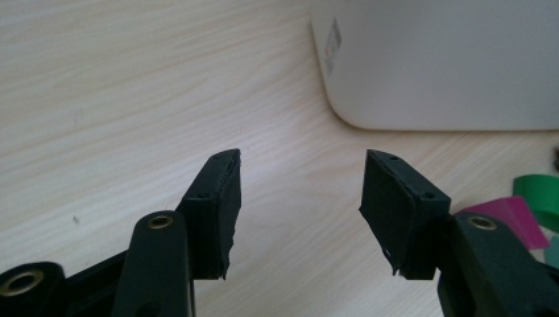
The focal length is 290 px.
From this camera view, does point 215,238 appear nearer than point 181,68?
Yes

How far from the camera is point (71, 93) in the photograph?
22.0 centimetres

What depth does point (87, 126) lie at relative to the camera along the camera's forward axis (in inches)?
8.13

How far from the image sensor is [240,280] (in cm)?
16.5

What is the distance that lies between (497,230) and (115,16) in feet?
1.075

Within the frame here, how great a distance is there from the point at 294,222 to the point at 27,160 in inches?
7.19

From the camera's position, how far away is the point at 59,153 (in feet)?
0.634

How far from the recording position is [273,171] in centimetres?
20.3

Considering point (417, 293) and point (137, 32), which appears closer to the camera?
point (417, 293)

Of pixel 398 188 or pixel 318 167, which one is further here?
pixel 318 167

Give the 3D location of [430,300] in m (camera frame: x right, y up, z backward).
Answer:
(0.091, -0.086, -0.170)

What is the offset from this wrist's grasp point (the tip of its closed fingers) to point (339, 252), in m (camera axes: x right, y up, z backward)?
(0.028, -0.053, -0.066)

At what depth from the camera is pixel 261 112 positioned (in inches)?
9.00

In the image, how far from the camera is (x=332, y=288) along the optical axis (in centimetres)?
16.8

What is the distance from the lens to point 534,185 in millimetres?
205

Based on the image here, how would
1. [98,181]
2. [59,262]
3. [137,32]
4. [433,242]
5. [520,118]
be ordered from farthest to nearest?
[137,32] → [520,118] → [98,181] → [59,262] → [433,242]

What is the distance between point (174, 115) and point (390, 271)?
7.33 inches

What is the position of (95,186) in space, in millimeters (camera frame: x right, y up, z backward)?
(-119, -19, -184)

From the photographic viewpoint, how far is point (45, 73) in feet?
0.745

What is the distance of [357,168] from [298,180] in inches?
1.83

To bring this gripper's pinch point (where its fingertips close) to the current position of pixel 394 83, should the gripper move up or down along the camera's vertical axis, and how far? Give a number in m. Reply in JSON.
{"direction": "up", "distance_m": 0.053}

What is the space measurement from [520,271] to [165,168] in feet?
0.621

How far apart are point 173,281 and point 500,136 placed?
28.8cm

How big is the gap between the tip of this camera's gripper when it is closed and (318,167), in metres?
0.098

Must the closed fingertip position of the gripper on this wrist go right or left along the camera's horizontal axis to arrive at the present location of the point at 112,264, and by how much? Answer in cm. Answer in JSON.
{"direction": "left", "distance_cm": 4.9}

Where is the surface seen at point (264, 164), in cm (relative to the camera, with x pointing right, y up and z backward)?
(-1.0, -0.5, -20.5)

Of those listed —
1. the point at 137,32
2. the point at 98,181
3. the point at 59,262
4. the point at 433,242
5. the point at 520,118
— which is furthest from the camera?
the point at 137,32
